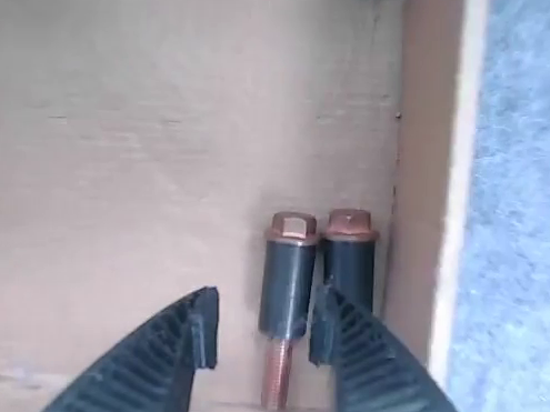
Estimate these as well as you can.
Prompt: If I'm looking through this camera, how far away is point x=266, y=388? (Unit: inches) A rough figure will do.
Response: 8 inches

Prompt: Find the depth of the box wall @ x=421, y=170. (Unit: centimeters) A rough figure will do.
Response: 15 centimeters

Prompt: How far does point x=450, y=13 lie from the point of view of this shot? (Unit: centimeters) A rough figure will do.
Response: 13 centimeters

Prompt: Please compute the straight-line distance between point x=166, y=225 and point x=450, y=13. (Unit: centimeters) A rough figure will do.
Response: 13 centimeters

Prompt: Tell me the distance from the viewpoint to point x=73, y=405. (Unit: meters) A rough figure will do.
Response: 0.08 meters

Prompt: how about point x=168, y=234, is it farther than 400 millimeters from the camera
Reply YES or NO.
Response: NO

